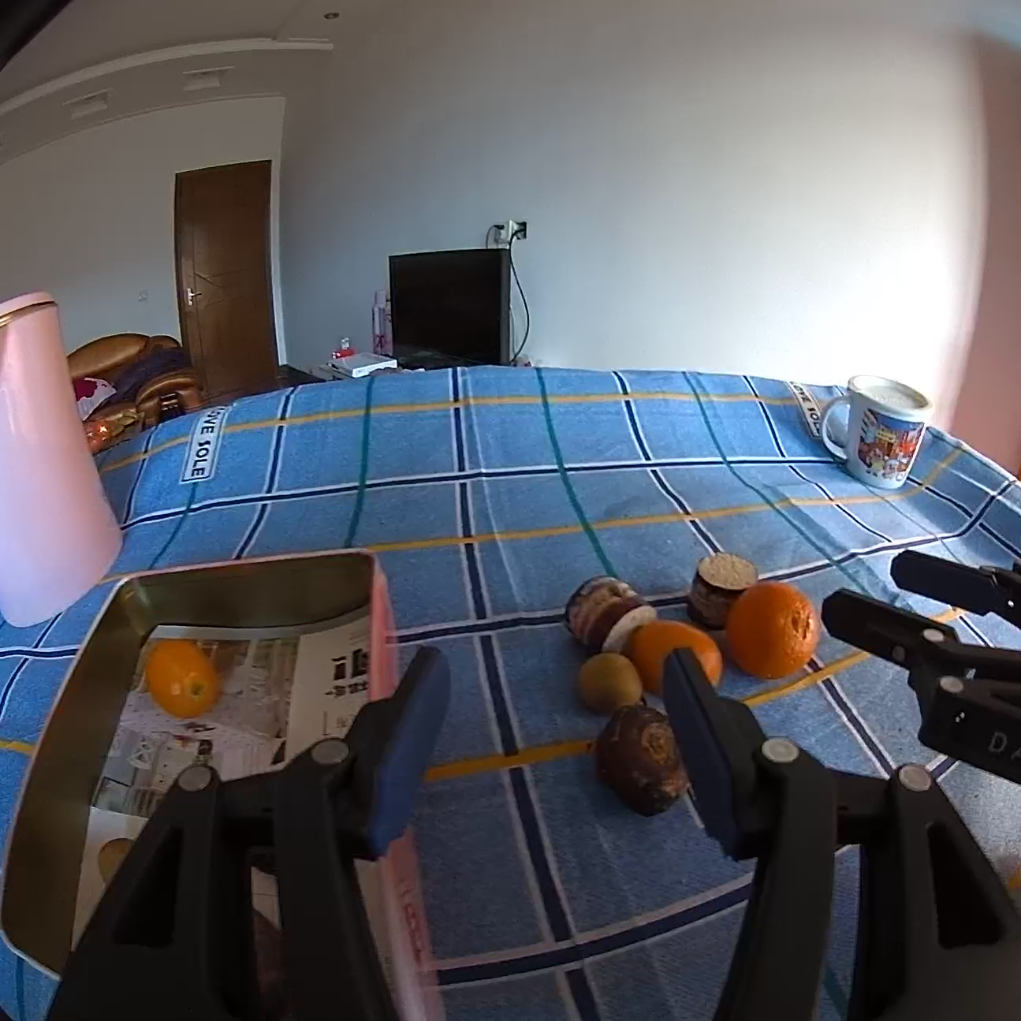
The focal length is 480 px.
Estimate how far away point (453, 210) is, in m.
1.677
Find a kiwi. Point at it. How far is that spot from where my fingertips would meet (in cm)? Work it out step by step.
Where the fingertips would meet: pixel (553, 661), depth ≈ 13.1 cm
Kiwi: pixel (609, 683), depth ≈ 18.6 cm
Ahead = object depth - fingertip depth = 18.6 - 13.1 = 5.5 cm
Right of the fingertips ≈ 2.3 cm
Down from the fingertips ≈ 2.4 cm
Total distance = √(ahead² + right² + down²) = √(5.5² + 2.3² + 2.4²) = 6.4 cm
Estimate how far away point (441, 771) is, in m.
0.165
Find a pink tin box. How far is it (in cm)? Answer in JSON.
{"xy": [380, 631], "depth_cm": 17.3}
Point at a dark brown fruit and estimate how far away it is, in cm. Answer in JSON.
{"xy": [641, 759], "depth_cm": 14.9}
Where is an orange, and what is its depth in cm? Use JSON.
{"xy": [182, 679], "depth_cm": 15.3}
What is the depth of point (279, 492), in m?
0.329
